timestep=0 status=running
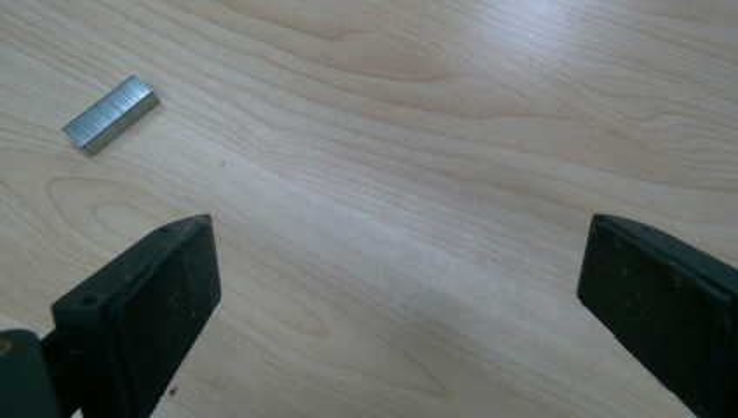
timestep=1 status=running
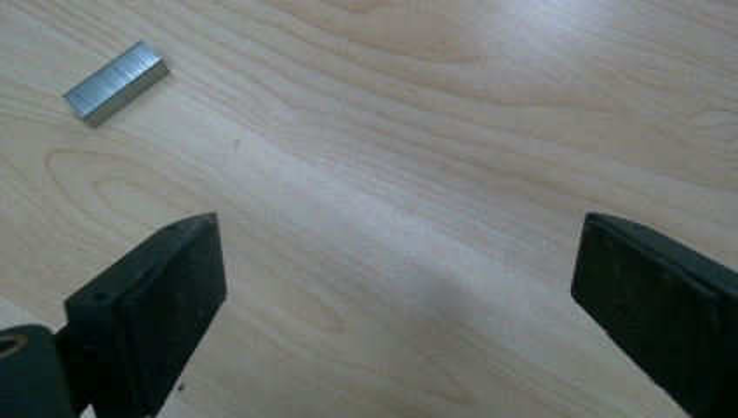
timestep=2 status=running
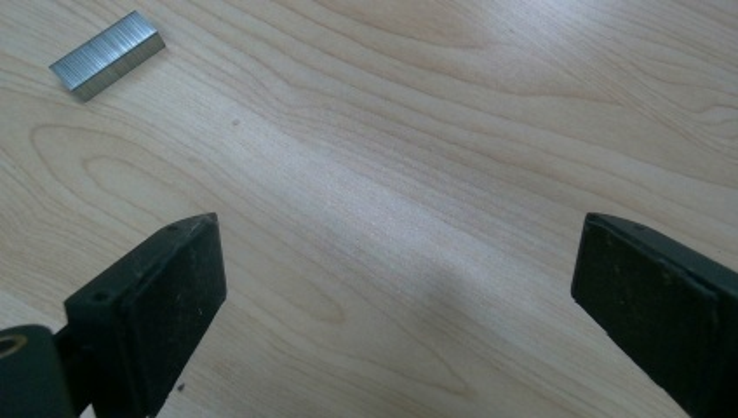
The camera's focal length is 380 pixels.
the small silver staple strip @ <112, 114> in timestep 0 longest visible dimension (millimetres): 36
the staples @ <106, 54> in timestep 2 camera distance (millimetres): 132
